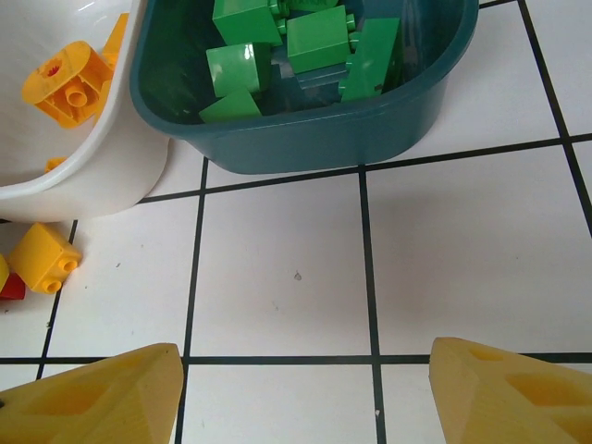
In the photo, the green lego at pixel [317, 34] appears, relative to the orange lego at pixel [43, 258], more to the right.
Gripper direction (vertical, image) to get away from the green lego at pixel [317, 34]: down.
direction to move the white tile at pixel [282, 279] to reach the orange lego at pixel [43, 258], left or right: left
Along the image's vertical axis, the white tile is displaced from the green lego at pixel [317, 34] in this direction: down.
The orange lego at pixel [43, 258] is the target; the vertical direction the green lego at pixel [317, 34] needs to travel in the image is down.
